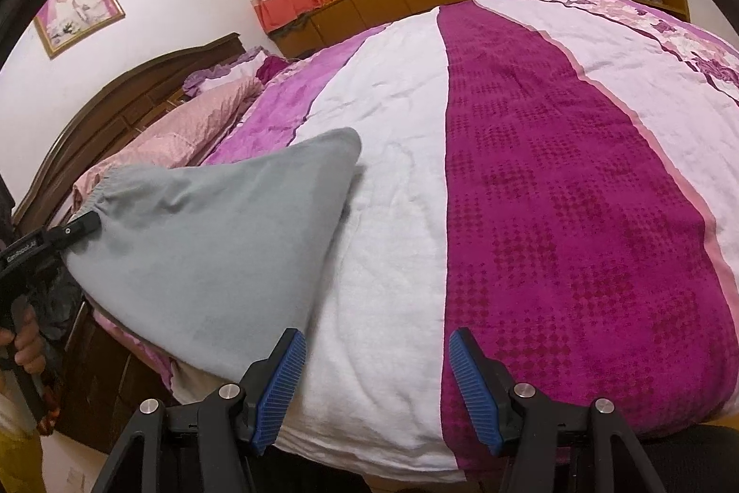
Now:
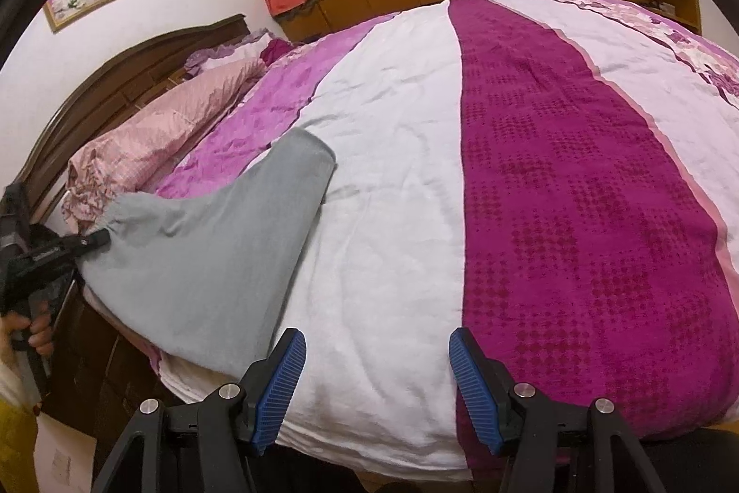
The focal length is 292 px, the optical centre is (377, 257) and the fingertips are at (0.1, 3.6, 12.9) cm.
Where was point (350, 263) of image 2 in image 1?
[343, 280]
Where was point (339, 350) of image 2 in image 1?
[333, 361]
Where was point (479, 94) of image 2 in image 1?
[464, 105]
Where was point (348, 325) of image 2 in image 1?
[341, 338]
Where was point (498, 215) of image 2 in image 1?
[479, 227]
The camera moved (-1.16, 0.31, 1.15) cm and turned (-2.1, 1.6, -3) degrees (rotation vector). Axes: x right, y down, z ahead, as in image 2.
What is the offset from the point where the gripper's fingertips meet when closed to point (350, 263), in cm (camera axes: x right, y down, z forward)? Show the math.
Same point in image 1: (343, 280)
Lens distortion: small
Without the rotation = (343, 280) rotated by (2.1, -1.6, 3) degrees = (334, 267)
Disparity in x = 334 − 350 = -16 px
Pixels from centre = 334 − 377 = -43 px
Depth = (focal length × move right − pixels from centre × move ahead) ÷ disparity = (292 × (-1.16) − (-43) × 1.15) ÷ (-16) = (-338.72 − (-49.45)) ÷ (-16) = -289.27 ÷ (-16) = 18.1 cm
Right of the camera = (x − centre x) × depth ÷ focal length = (350 − 377) × 18.1 ÷ 292 = -1.7 cm
Down from the camera = (y − centre y) × depth ÷ focal length = (263 − 257) × 18.1 ÷ 292 = 0.4 cm
From the fingertips = (right, down, depth) − fingertips = (-1.7, 0.4, 18.1) − (0.1, 3.6, 12.9) = (-1.8, -3.2, 5.2) cm
Would closing now pinch that exact spot? no
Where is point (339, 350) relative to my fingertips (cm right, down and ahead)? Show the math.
Same point in image 1: (333, 361)
Lens distortion: too large to triangulate
Depth by eye ≈ 14.2 cm
Right of the camera ≈ -1.9 cm
Down from the camera ≈ 4.7 cm
From the fingertips = (right, down, depth) − fingertips = (-1.9, 4.7, 14.2) − (0.1, 3.6, 12.9) = (-2.0, 1.1, 1.3) cm
Would closing now pinch that exact spot? maybe
